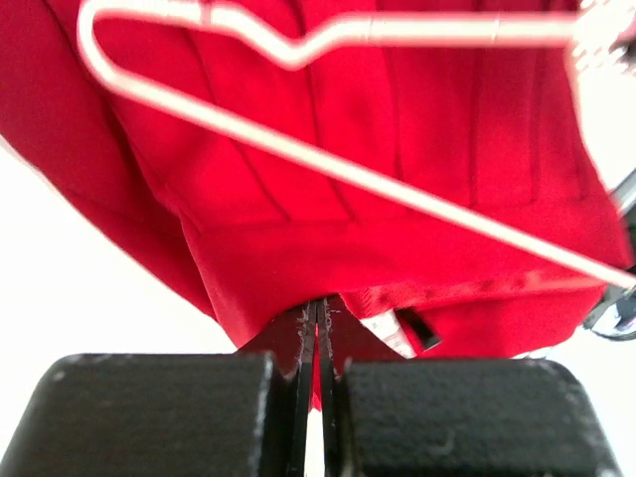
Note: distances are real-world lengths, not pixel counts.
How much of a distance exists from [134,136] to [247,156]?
0.046 metres

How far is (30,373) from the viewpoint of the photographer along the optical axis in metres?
0.164

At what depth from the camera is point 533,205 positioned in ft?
0.556

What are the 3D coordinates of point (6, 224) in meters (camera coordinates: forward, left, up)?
(0.155, 0.128, 0.004)

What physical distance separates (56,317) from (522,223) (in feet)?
0.690

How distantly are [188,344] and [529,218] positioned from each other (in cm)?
17.7

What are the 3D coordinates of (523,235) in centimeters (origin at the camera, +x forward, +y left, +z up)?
(17.1, -9.0, -0.1)

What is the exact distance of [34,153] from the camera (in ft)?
0.500

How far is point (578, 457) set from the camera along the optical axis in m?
0.028

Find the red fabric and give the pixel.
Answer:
(318, 260)

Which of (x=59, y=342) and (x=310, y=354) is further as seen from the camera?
(x=59, y=342)

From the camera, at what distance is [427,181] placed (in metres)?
0.166

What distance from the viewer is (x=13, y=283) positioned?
15.7 cm

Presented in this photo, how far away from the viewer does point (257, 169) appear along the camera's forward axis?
0.158 metres

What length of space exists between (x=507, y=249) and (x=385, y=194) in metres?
0.061

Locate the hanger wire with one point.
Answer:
[348,169]

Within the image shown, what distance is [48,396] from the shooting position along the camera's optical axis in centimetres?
3.1

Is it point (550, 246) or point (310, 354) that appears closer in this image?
point (310, 354)
